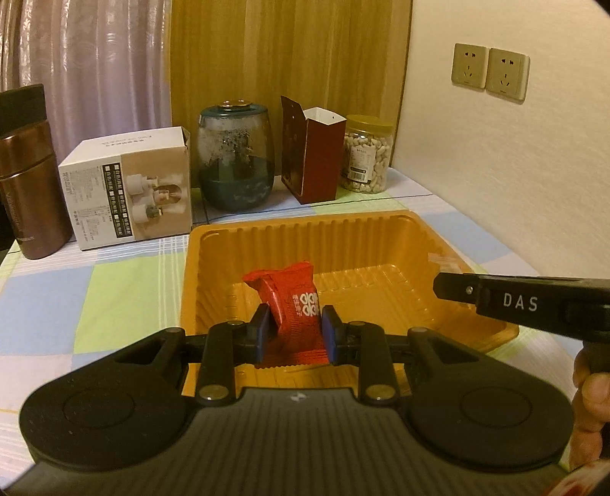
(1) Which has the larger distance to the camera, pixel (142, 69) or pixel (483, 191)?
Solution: Pixel (142, 69)
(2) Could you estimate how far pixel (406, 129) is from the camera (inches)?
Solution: Roughly 23.8 inches
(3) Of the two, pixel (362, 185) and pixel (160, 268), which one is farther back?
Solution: Pixel (362, 185)
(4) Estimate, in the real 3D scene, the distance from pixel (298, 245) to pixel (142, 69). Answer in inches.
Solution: Roughly 46.3 inches
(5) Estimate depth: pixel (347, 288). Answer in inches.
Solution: Roughly 12.5 inches
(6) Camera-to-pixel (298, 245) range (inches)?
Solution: Roughly 12.4 inches
